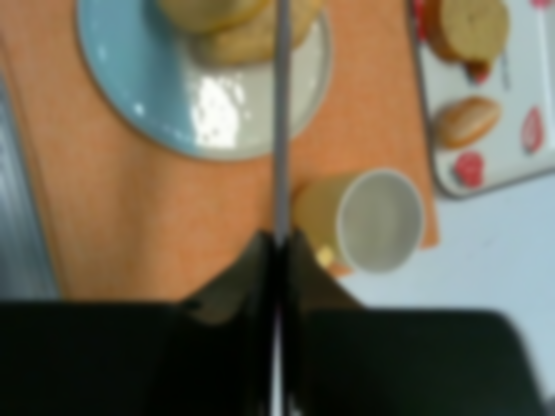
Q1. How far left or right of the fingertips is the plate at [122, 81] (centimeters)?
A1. I'd say 12.9 centimetres left.

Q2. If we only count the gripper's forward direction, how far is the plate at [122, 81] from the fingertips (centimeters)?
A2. Still 16.1 centimetres.

